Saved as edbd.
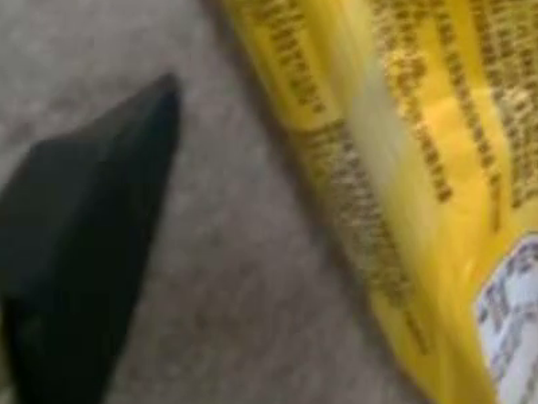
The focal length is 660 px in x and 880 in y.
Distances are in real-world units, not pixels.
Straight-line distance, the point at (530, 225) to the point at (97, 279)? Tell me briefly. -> About 7.4 centimeters, straight-line.
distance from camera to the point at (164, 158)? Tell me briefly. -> Somewhere near 11.9 centimeters.
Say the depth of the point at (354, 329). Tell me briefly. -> Depth: 14.0 centimeters.
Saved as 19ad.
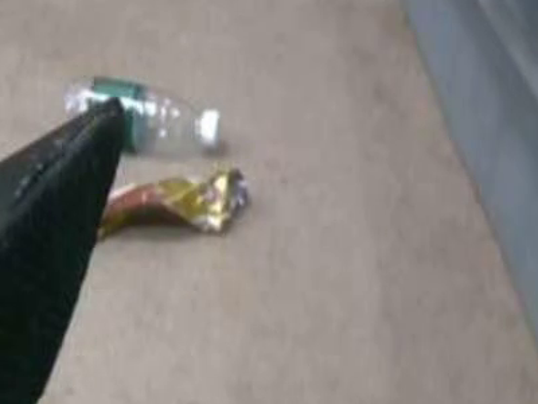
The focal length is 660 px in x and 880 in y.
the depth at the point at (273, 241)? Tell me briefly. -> Approximately 70.5 centimeters.
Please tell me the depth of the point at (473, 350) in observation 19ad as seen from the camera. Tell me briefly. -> About 61.6 centimeters from the camera.
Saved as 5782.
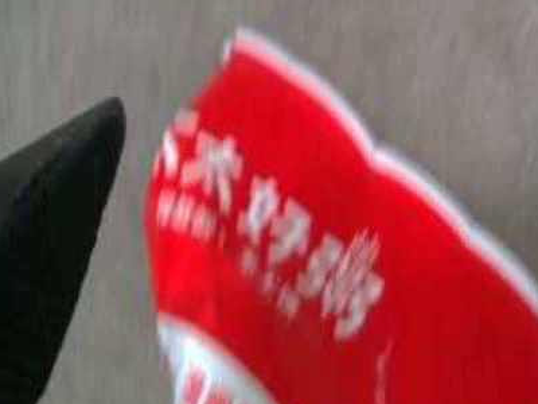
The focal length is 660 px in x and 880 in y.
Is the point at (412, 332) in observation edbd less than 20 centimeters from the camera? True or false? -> True
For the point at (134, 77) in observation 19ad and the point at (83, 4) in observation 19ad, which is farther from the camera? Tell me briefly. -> It's the point at (83, 4) in observation 19ad.
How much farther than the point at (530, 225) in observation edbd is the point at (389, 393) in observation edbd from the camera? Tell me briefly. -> About 2.7 centimeters.
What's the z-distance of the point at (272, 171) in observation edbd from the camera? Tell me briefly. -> About 13.3 centimeters from the camera.
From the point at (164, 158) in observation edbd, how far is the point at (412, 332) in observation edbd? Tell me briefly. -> My estimate is 5.1 centimeters.
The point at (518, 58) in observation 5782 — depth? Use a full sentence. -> The camera is 22.9 centimeters from the point at (518, 58) in observation 5782.
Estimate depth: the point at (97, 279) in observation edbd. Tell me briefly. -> Its depth is about 9.9 centimeters.
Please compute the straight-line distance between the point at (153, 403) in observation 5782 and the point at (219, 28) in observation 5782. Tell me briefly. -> Estimated: 10.0 centimeters.
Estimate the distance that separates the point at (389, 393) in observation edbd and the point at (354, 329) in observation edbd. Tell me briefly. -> Straight line: 1.4 centimeters.
